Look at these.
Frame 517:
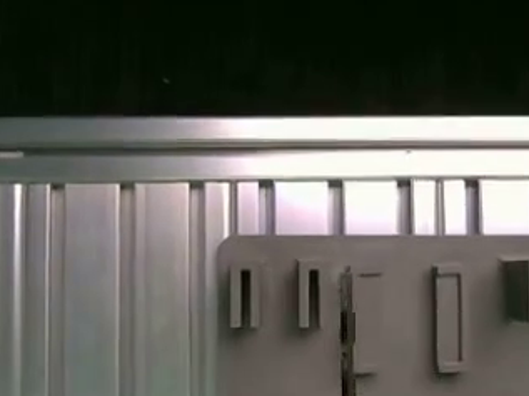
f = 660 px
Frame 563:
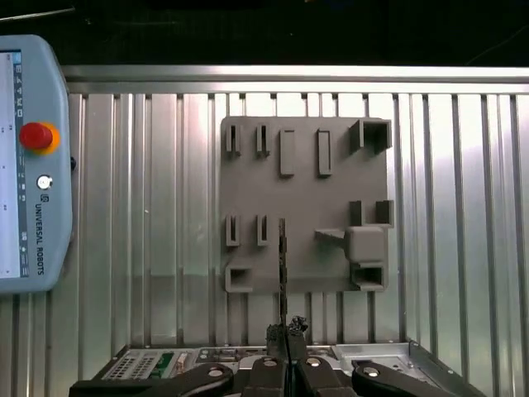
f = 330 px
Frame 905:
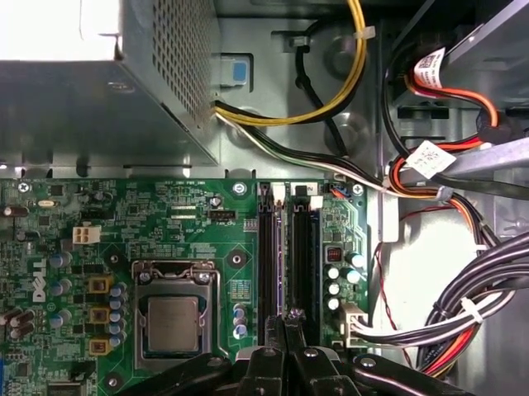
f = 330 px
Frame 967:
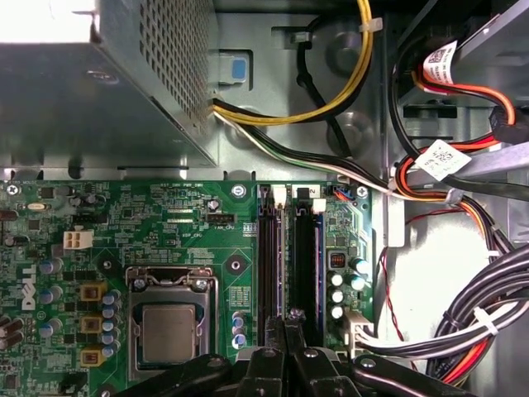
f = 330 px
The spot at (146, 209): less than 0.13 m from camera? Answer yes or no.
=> no
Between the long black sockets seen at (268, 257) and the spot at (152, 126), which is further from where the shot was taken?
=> the long black sockets seen at (268, 257)
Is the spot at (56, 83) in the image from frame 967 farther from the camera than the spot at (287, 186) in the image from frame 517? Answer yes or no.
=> no
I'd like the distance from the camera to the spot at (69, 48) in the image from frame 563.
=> 1.174 m
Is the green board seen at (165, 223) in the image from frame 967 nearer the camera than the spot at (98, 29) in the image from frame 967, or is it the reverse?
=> the spot at (98, 29) in the image from frame 967
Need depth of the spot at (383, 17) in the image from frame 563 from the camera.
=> 1.235 m
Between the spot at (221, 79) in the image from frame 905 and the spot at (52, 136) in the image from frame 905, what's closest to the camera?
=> the spot at (52, 136) in the image from frame 905
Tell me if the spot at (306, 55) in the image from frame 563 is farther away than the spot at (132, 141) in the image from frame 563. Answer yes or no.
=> yes
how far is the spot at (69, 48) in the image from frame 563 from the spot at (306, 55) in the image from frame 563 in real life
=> 0.865 m
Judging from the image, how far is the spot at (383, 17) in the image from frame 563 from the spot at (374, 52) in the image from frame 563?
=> 0.143 m
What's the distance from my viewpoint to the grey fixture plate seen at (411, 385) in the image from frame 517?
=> 0.358 m
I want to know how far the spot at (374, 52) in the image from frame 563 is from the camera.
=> 1.226 m
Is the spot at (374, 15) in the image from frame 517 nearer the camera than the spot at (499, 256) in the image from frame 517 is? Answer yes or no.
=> no
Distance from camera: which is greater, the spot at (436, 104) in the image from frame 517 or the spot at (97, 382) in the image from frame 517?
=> the spot at (436, 104) in the image from frame 517
